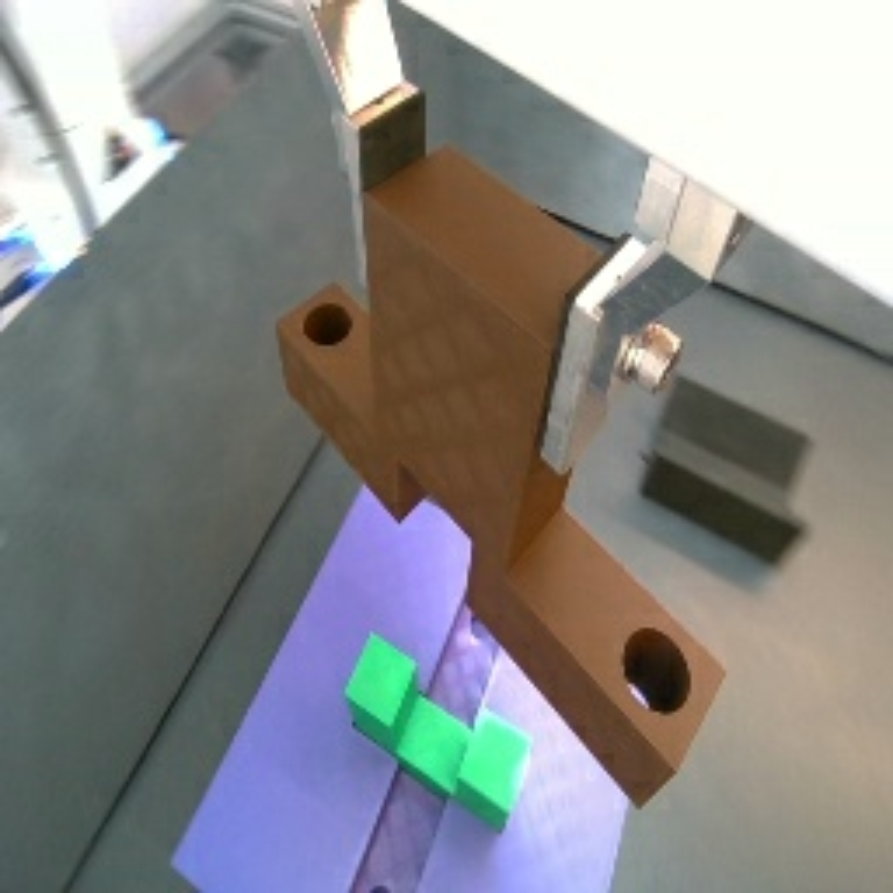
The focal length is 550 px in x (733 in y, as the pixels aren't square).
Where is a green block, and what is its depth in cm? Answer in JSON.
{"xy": [490, 776], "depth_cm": 28.4}
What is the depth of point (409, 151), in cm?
15.0
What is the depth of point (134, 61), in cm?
82.7
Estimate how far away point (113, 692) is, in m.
0.37
